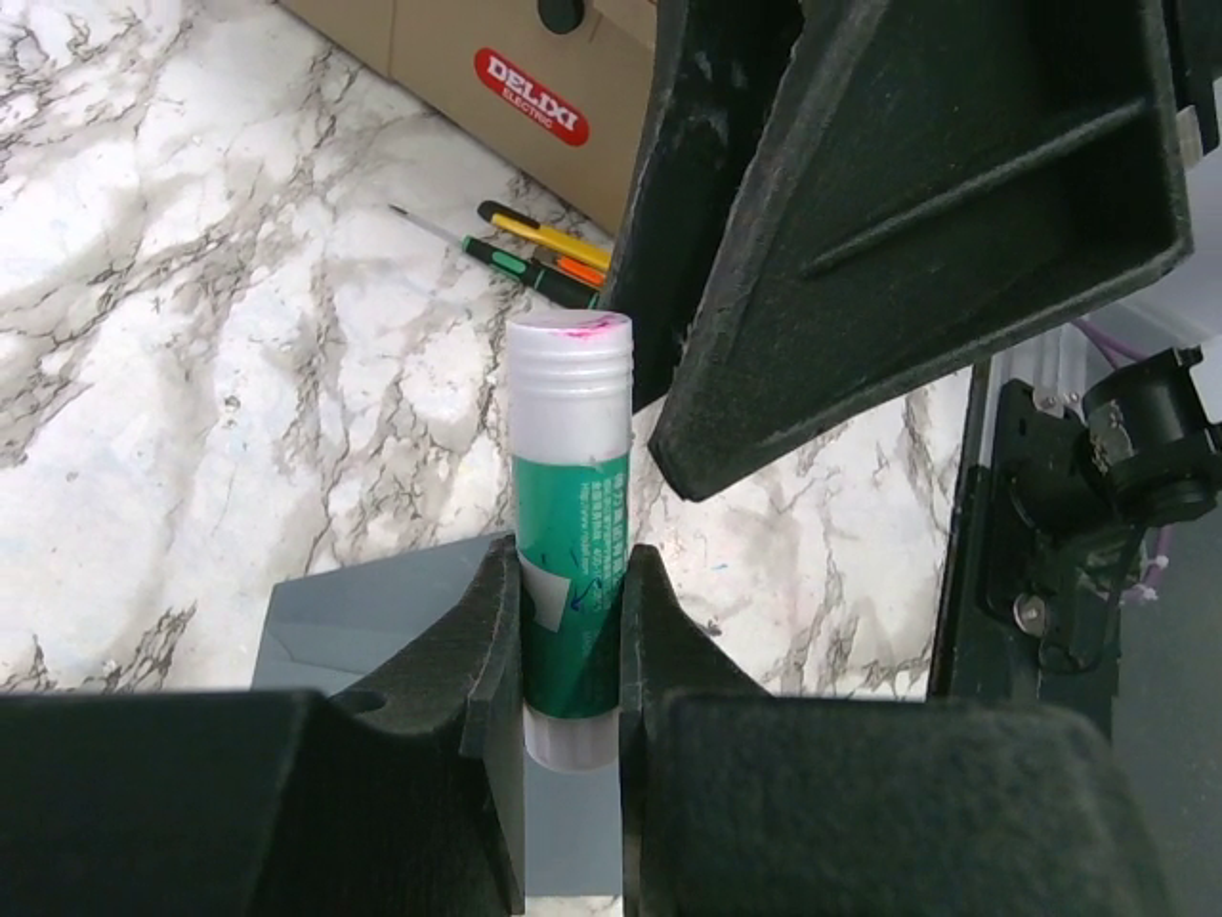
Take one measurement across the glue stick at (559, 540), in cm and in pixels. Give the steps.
Real span ≈ 1.8 cm
Endpoints: (518, 540), (627, 540)
Span in the image = 627 − 518 = 109 px
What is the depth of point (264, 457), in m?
0.367
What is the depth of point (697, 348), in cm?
11.0
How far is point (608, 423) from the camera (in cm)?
11.4
